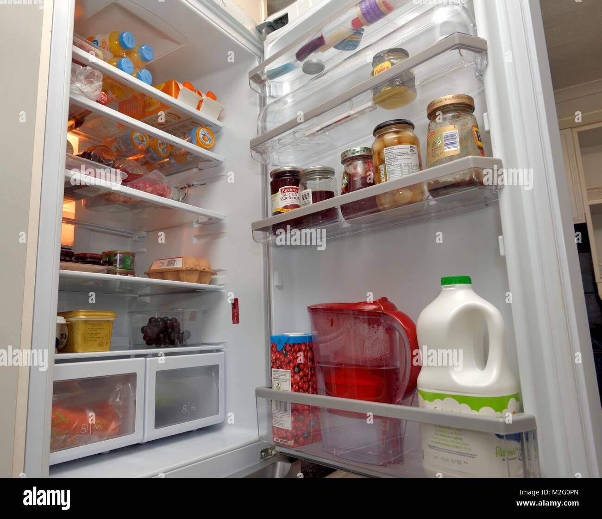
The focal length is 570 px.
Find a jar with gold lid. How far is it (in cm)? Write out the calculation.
Pixel: (453, 142)
Opposite edges: (453, 94), (453, 191)
Apparent size = 191 - 94 = 97 px
True size ≈ 13.8 cm
Depth = focal length · true size / apparent size = 570 · 13.8 / 97 = 81.1 cm
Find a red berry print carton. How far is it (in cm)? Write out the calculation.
Pixel: (297, 380)
Opposite edges: (291, 333), (296, 446)
Apparent size = √((296 - 291)² + (446 - 333)²) = 113 px
True size ≈ 18.5 cm
Depth = focal length · true size / apparent size = 570 · 18.5 / 113 = 93.3 cm
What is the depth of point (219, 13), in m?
1.114
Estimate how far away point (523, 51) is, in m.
0.799
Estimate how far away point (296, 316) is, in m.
1.116
